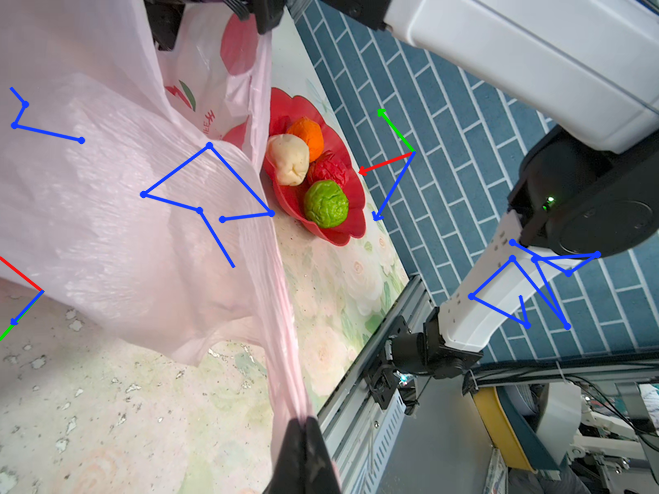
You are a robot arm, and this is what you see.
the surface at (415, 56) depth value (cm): 68.7
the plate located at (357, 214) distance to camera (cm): 53.1
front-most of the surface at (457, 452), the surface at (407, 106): surface at (457, 452)
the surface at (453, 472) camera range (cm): 57.0
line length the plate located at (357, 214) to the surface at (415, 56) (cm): 40.5
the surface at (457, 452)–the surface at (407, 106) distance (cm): 75.2
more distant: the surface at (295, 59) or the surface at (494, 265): surface at (295, 59)
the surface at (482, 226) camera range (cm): 69.8
